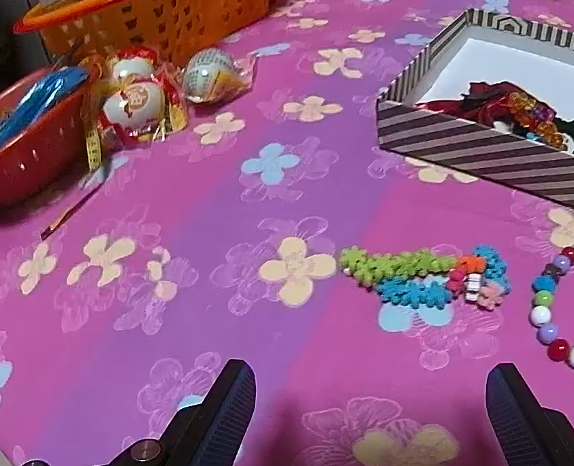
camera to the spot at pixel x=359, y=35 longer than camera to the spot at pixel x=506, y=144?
Yes

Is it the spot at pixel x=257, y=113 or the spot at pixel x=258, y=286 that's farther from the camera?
The spot at pixel x=257, y=113

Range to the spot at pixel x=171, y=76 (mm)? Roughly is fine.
339 mm

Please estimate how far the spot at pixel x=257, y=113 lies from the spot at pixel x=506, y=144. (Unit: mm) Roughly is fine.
191 mm

